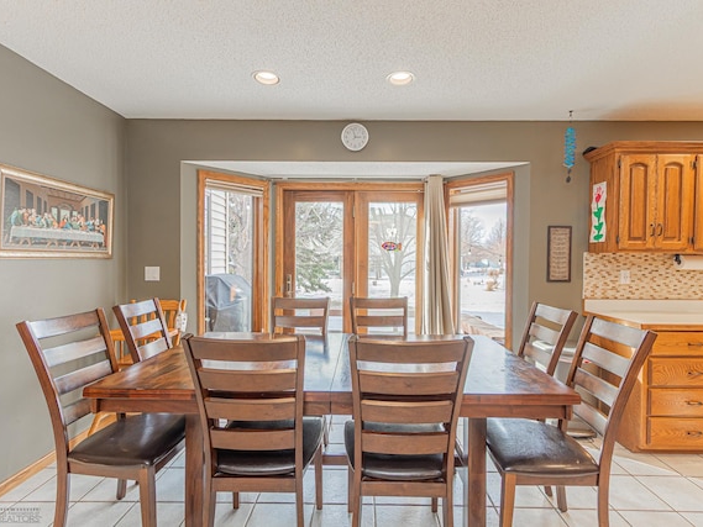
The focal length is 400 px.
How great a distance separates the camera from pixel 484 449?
1625 millimetres

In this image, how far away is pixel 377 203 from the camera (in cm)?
412

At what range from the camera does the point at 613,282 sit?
3295 mm

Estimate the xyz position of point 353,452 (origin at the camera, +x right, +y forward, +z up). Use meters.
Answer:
(0.01, 1.66, -0.78)

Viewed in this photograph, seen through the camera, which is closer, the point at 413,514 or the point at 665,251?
the point at 413,514

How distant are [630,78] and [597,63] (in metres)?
0.37

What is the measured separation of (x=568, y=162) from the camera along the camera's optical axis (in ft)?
10.4

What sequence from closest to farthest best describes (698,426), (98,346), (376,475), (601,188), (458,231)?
(376,475) < (98,346) < (698,426) < (601,188) < (458,231)

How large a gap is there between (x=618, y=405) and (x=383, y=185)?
9.68ft

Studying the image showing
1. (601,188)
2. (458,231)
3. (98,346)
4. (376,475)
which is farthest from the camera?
(458,231)

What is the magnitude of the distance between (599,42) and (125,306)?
2.88 meters

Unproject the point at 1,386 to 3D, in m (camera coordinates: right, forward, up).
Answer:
(-1.95, 2.29, -0.69)

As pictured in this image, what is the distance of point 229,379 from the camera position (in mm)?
1468

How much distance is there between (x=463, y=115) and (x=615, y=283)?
189 centimetres

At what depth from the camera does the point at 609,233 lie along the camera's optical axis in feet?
9.83

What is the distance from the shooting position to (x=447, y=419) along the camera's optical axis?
1.46 metres

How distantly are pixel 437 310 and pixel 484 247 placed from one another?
0.76 m

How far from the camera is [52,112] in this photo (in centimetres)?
264

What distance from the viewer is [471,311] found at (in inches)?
156

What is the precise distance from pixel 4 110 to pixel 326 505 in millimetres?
2812

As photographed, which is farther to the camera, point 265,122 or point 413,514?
point 265,122

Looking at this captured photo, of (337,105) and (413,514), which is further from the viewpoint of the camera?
(337,105)

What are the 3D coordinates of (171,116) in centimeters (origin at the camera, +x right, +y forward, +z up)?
(-150, 336, 122)
